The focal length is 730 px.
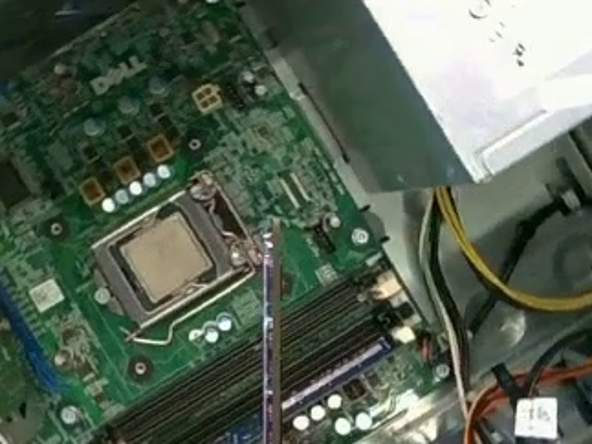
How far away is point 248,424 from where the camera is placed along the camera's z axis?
333 millimetres

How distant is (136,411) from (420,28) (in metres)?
0.215

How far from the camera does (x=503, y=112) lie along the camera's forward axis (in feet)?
0.664

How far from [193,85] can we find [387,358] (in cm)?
15.5

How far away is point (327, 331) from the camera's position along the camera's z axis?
0.336 m

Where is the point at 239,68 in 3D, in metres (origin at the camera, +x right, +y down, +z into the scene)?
(-0.027, -0.071, 0.335)

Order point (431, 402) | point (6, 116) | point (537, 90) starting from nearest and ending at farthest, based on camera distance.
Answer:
1. point (537, 90)
2. point (6, 116)
3. point (431, 402)

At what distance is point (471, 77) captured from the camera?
0.660ft

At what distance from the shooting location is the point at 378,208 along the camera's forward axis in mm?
352

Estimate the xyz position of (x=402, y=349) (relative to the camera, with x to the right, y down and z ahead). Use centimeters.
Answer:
(4.8, 5.8, 34.4)

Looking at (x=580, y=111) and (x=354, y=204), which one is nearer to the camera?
(x=580, y=111)

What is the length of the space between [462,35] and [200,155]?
0.527ft

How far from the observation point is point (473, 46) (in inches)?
7.92

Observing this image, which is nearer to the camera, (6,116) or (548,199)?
(6,116)

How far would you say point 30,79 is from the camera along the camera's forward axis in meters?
0.324

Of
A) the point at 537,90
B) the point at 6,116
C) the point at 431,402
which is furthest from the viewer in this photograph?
the point at 431,402

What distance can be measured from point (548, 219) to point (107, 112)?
21.6 cm

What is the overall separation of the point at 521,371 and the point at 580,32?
7.74 inches

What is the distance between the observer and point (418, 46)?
0.200m

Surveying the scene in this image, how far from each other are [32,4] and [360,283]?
0.183 m

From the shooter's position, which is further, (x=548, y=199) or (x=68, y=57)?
(x=548, y=199)

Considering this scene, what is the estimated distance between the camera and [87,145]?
0.328 metres

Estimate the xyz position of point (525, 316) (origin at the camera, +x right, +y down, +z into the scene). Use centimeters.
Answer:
(10.9, 4.5, 36.1)
